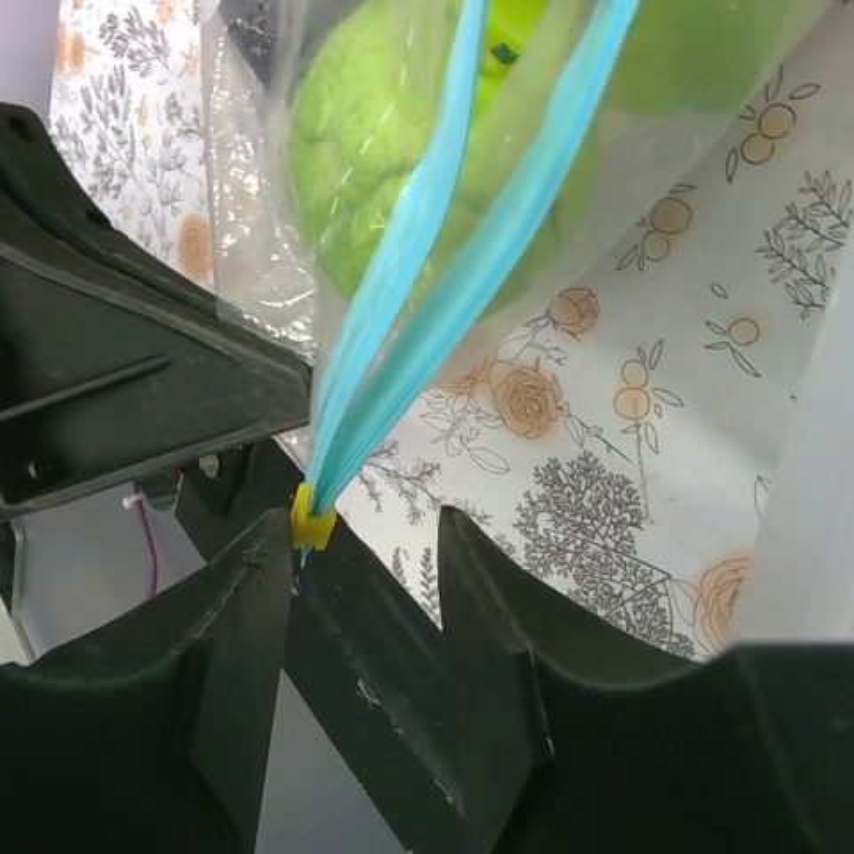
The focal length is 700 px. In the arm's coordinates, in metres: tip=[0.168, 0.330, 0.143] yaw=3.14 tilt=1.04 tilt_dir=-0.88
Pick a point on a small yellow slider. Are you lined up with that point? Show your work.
Small yellow slider: at (312, 518)
Spot straight below the gripper: (364, 524)
Gap right in the picture ≈ -0.002 m
Gap up in the picture ≈ 0.003 m
Picture right, in the arm's axes = (cos(yaw), sin(yaw)) = (cos(3.14), sin(3.14)) = (-1.000, 0.002)
Picture up, in the arm's axes = (-sin(yaw), cos(yaw)) = (-0.002, -1.000)
Move = gap right × picture right + gap up × picture up = -0.002 × (-1.000, 0.002) + 0.003 × (-0.002, -1.000) = (0.002, -0.003) m
New position = tip + move = (0.168, 0.330) + (0.002, -0.003) = (0.170, 0.327) m
Distance to move = √(0.002² + (-0.003)²) = 0.004 m
Lined up (within 0.02 m)? 0.004 < 0.02, so yes
